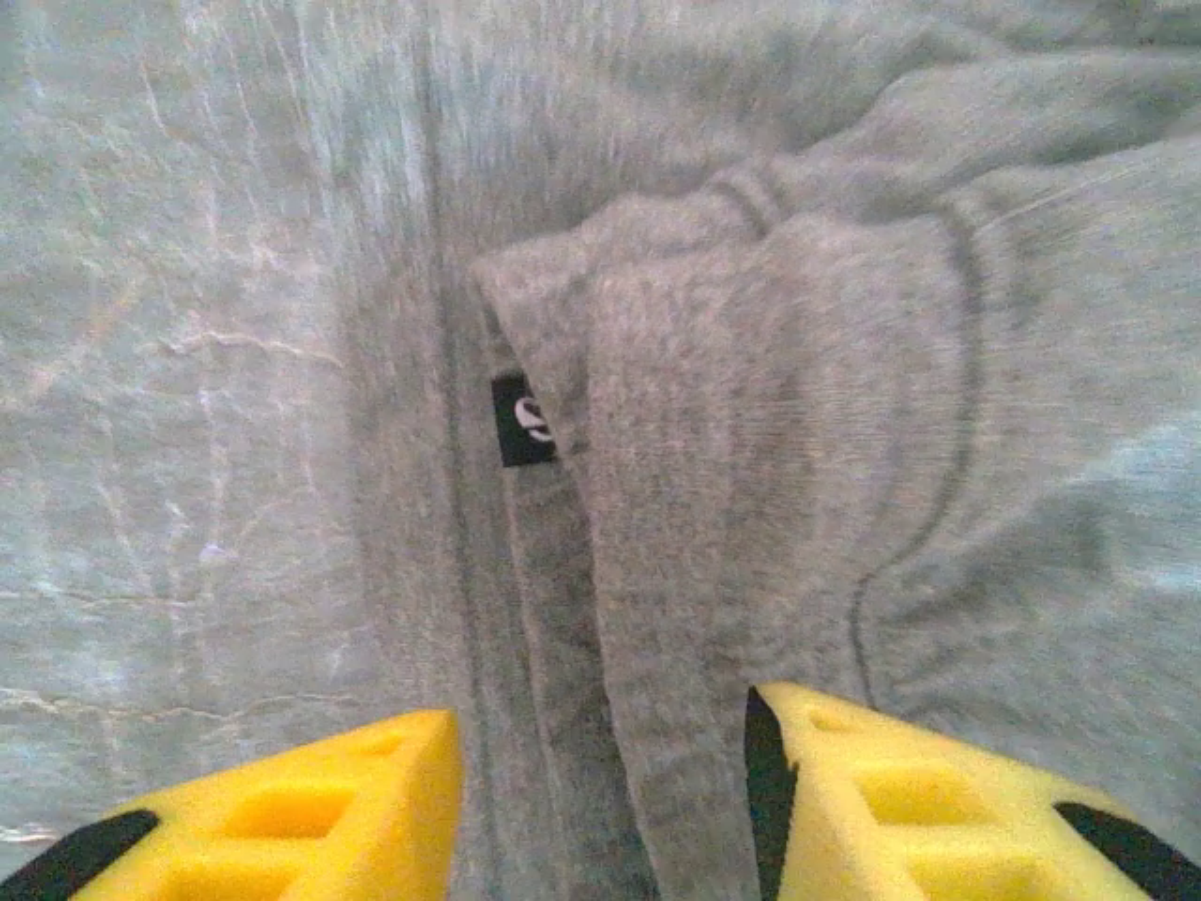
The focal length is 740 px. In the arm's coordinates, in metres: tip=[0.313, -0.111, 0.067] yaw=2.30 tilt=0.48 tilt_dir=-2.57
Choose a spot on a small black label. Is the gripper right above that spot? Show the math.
Small black label: at (524, 423)
Going straight down, the gripper lands at: (581, 626)
Offset right in the image ≈ -0.011 m
Offset up in the image ≈ 0.042 m
Image right, in the arm's axes = (cos(yaw), sin(yaw)) = (cos(2.30), sin(2.30)) = (-0.666, 0.746)
Image up, in the arm's axes = (-sin(yaw), cos(yaw)) = (-0.746, -0.666)
Move = offset right × image right + offset up × image up = -0.011 × (-0.666, 0.746) + 0.042 × (-0.746, -0.666) = (-0.024, -0.036) m
Goal = tip + move = (0.313, -0.111) + (-0.024, -0.036) = (0.289, -0.147) m
Distance to move = √((-0.024)² + (-0.036)²) = 0.043 m
Lined up (within 0.02 m)? 0.043 ≥ 0.02, so no
